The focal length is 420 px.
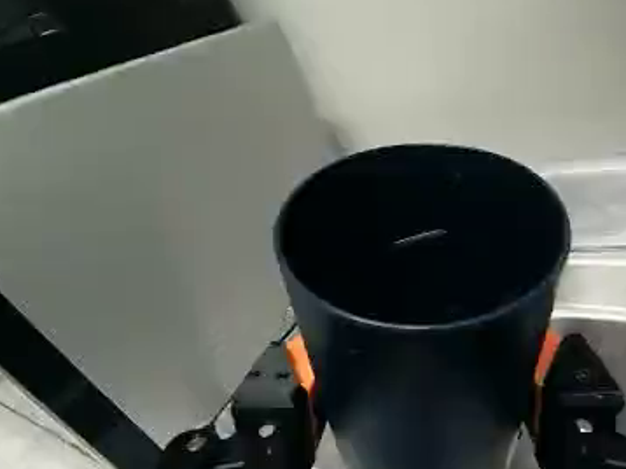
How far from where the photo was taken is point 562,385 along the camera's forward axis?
111mm

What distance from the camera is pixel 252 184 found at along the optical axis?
1.490 feet

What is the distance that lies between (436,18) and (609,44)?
7.13 inches

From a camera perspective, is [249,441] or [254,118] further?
[254,118]

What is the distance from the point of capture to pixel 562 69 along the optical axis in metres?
0.38

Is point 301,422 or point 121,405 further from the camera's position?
point 121,405

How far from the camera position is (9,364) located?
0.32m

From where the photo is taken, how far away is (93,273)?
0.35 meters

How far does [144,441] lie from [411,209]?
33.1 cm

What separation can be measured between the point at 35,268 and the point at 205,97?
0.635 feet

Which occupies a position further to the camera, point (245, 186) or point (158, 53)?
point (245, 186)

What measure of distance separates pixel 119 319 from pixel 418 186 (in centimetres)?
29.4

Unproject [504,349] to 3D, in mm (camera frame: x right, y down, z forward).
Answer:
(42, 26, 86)

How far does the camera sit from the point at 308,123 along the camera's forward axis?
509mm

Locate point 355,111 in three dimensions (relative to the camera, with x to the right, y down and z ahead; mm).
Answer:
(59, -166, 569)

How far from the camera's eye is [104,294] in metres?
0.36

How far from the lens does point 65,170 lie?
341 mm
